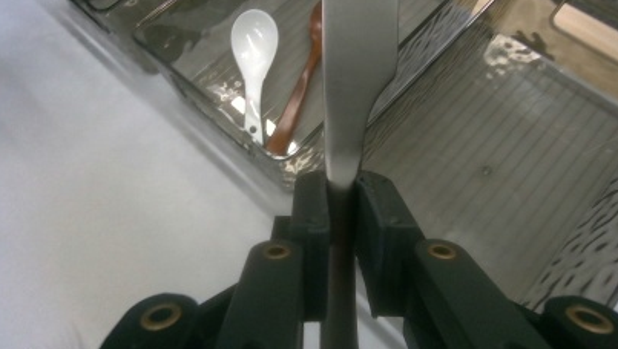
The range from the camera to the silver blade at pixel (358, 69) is 3.2 inches.
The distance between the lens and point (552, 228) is 9.8 inches.
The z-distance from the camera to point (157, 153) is 11.3 inches.
